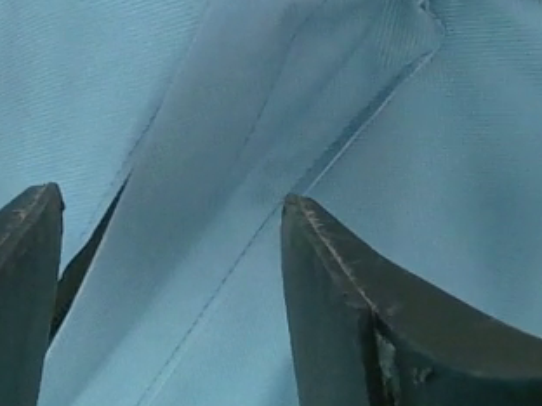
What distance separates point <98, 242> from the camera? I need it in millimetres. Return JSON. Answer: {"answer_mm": 199}
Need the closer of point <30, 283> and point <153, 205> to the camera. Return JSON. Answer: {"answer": "point <30, 283>"}
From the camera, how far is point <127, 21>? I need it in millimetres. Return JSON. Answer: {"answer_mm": 184}
